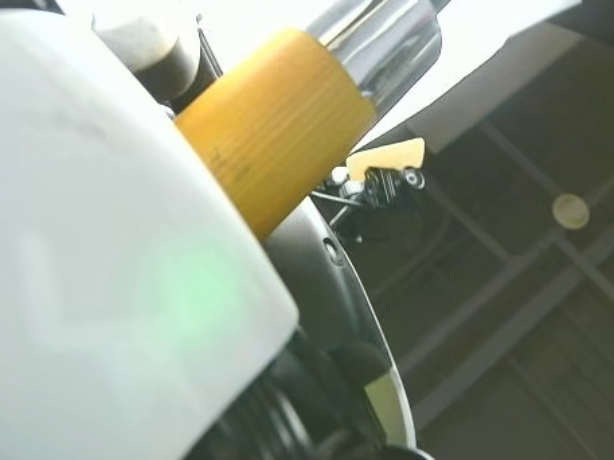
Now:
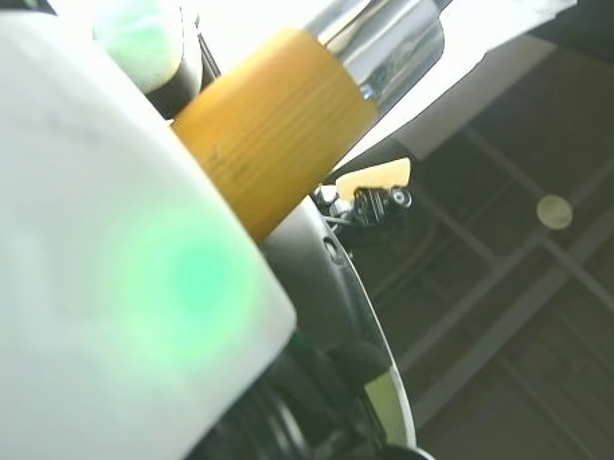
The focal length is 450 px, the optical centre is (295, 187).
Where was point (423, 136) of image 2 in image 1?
[437, 127]
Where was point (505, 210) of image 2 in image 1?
[520, 208]
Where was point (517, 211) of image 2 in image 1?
[532, 210]
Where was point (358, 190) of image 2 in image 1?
[369, 170]
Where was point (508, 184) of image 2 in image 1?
[524, 182]
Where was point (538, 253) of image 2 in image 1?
[552, 253]
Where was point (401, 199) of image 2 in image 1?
[413, 180]
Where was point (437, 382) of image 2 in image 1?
[444, 379]
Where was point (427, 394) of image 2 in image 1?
[432, 394]
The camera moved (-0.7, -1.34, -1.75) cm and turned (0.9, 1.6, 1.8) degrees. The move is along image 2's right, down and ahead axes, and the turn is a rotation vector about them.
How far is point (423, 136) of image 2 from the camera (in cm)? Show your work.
Same point in image 1: (437, 127)
Lens distortion: small
Without the rotation = (437, 127) rotated by (-0.9, -1.6, -1.8) degrees = (421, 130)
Shift in y = 130 - 136 = -6 px, too small to triangulate
Depth by eye ≈ 220.2 cm
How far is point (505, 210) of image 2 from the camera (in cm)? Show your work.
Same point in image 1: (520, 208)
Lens distortion: small
Without the rotation = (520, 208) rotated by (-0.9, -1.6, -1.8) degrees = (505, 208)
Shift in y = 208 - 210 = -2 px, too small to triangulate
Depth by eye ≈ 238.5 cm
